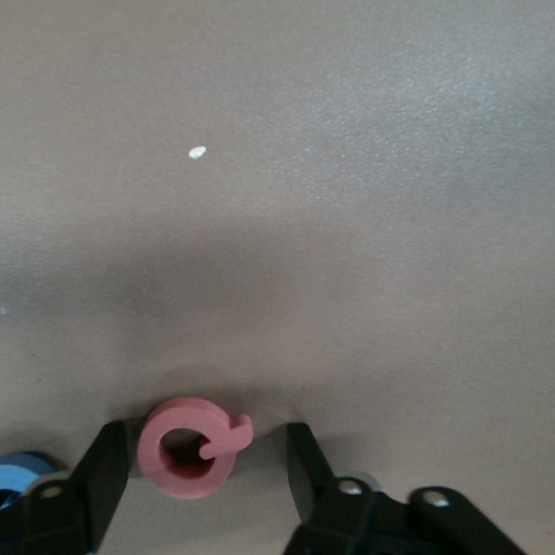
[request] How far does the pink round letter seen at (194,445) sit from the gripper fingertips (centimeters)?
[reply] 1.2 cm
